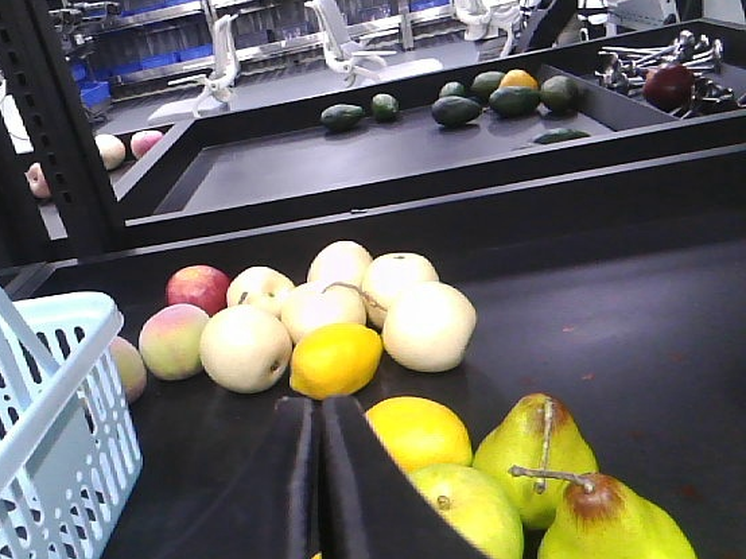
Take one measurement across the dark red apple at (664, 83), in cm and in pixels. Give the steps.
Real size: about 7.5 cm
Endpoints: (648, 75), (690, 96)
Apparent size = sqrt((690 - 648)^2 + (96 - 75)^2) = 47 px
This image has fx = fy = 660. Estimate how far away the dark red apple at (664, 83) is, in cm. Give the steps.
Depth = focal length * real size / apparent size = 660 * 7.5 / 47 = 105.3 cm
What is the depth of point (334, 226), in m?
0.81
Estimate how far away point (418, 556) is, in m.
0.07
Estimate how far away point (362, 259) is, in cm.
71.7
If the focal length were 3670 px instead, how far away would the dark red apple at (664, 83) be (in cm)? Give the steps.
Depth = focal length * real size / apparent size = 3670 * 7.5 / 47 = 585.6 cm
